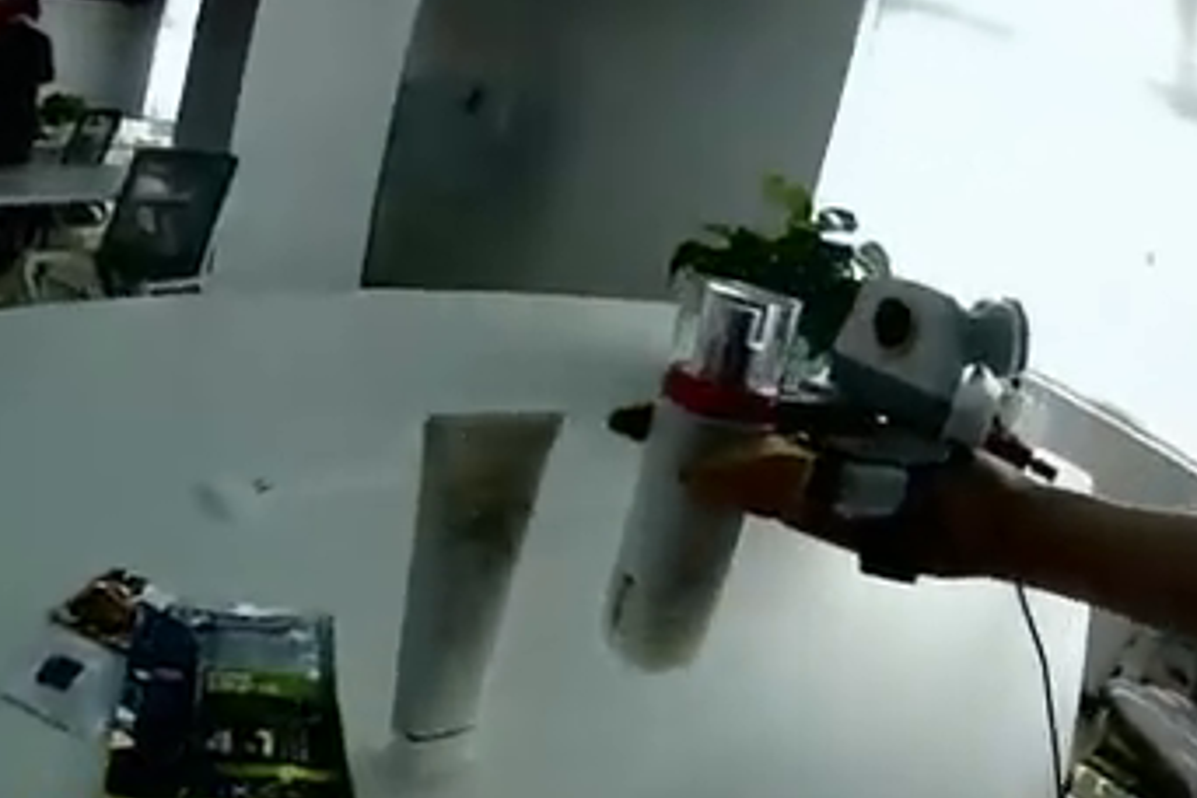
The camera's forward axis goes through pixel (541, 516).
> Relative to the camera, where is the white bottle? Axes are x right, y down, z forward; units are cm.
(5.5, 1.4, 28.5)
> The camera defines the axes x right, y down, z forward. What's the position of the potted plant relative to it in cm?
(36.2, -38.8, 102.9)
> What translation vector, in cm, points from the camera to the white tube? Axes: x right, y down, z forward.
(-2.5, 2.5, 28.5)
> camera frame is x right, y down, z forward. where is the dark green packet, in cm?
(-15.2, 10.3, 33.9)
